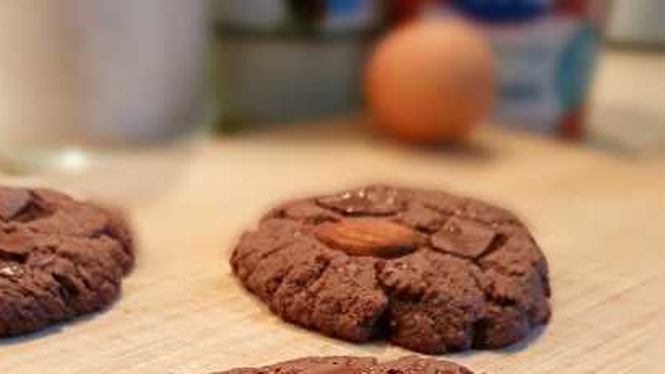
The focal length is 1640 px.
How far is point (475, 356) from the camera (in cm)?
36.0
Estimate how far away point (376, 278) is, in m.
0.362
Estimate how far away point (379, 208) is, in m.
0.386
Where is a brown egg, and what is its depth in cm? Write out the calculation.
Position in the image: (431, 80)
Opposite edges: (371, 109), (491, 51)
Apparent span = √((491 − 371)² + (109 − 51)²) = 133 px
Physical span ≈ 4.1 cm
Depth = focal length × physical span ÷ apparent span = 1640 × 4.1 ÷ 133 = 50.6 cm
